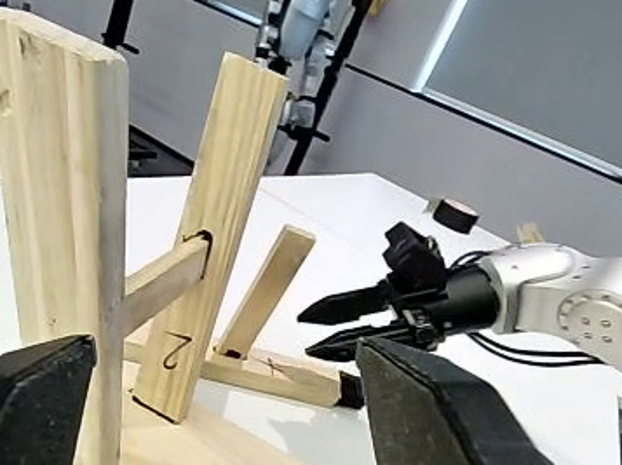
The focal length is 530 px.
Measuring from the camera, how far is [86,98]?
13.8 cm

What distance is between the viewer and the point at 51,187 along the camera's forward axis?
0.153m

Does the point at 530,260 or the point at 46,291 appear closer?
the point at 46,291

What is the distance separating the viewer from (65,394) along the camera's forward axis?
7.7cm

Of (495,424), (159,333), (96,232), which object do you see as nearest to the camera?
(495,424)

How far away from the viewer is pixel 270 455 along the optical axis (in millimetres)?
329

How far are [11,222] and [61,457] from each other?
4.44 inches

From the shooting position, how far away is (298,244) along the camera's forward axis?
380 millimetres

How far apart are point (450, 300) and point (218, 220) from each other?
0.632 ft

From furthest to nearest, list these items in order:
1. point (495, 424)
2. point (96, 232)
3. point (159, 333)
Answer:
point (159, 333) > point (96, 232) > point (495, 424)

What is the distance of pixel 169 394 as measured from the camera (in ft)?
1.044

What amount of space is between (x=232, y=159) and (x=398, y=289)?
0.177 metres

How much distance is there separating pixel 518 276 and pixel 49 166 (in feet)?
1.108

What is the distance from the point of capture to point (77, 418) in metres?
0.083

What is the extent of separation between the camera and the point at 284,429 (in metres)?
0.397

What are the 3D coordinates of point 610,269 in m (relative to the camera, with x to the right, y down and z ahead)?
(0.202, 0.027, 0.393)

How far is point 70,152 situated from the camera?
14.6 cm

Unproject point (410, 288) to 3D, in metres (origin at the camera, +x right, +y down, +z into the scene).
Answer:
(0.072, 0.042, 0.397)

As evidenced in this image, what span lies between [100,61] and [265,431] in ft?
1.045

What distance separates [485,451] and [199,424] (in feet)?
0.969

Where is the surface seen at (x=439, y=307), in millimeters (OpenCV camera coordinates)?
(93, 56, 399)

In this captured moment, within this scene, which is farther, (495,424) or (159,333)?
(159,333)
